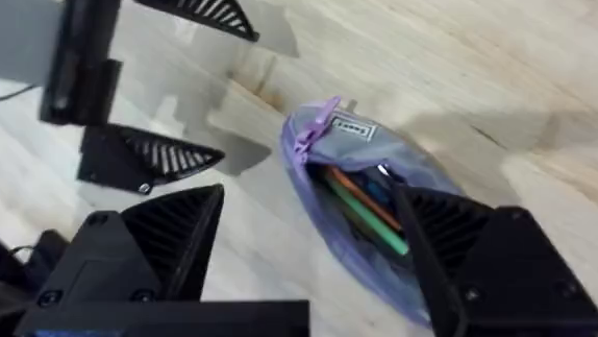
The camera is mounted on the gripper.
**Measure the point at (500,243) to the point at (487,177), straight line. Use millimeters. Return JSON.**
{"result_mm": 237}

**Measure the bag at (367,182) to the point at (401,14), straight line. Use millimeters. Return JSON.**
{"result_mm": 162}

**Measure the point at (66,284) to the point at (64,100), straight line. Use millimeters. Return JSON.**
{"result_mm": 185}

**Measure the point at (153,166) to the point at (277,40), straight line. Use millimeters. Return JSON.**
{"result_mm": 186}

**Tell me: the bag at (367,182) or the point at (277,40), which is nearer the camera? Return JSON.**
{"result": "bag at (367,182)"}

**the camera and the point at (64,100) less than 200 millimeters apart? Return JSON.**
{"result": false}

